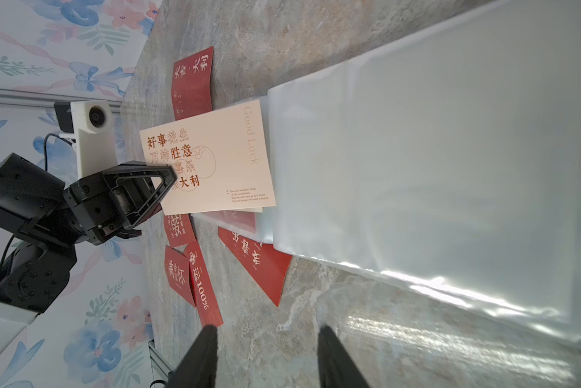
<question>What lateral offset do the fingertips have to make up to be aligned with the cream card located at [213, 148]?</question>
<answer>2.3 in left or so.</answer>
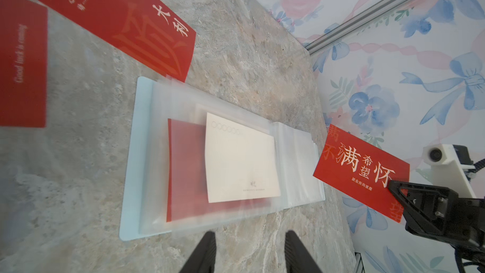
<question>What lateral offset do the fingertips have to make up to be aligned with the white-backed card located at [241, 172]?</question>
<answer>0.5 in left or so.</answer>
